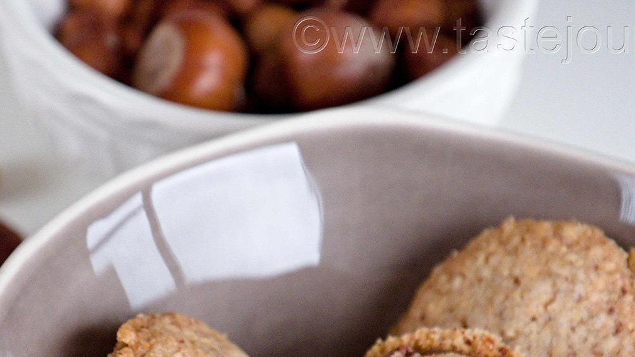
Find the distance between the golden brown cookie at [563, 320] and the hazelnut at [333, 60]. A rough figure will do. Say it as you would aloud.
eight centimetres
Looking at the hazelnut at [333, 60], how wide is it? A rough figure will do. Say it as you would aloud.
two centimetres
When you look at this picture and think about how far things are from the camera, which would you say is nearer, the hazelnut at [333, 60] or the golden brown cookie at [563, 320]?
the golden brown cookie
